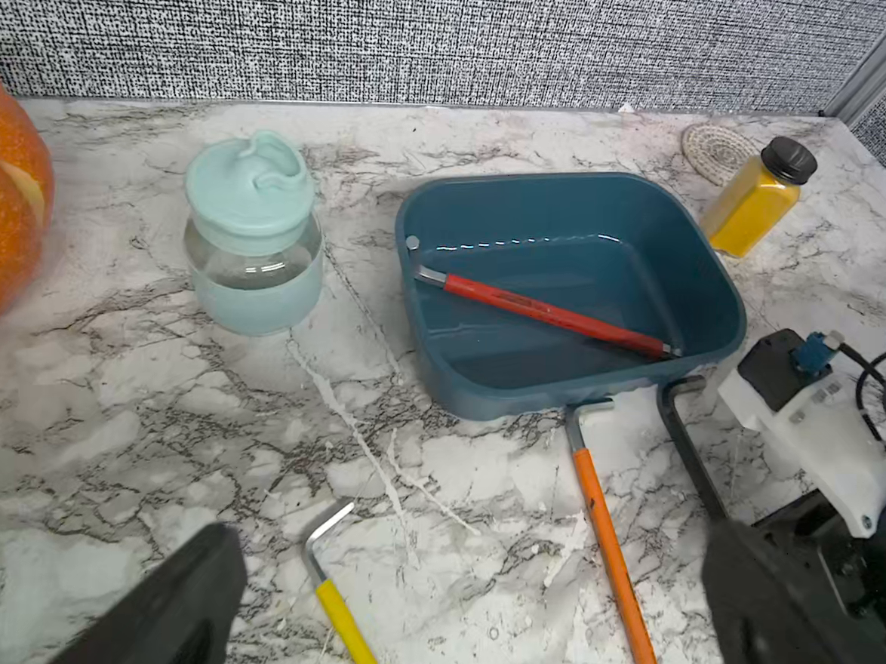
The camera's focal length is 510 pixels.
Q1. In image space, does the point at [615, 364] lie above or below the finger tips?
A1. Above.

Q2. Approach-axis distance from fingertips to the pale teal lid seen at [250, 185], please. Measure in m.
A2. 0.194 m.

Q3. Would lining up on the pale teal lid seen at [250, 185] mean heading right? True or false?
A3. False.

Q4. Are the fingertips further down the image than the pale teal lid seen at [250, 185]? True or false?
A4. True.

